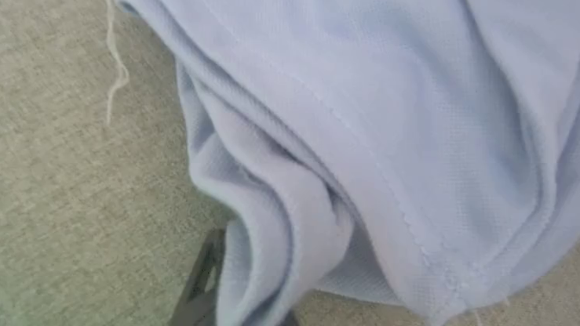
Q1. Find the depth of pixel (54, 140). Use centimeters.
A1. 10.1 centimeters

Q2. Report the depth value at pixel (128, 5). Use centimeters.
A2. 10.4 centimeters

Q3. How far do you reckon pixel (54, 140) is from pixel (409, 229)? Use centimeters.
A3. 9.6 centimeters

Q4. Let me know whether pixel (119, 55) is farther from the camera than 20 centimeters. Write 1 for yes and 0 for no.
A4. 0

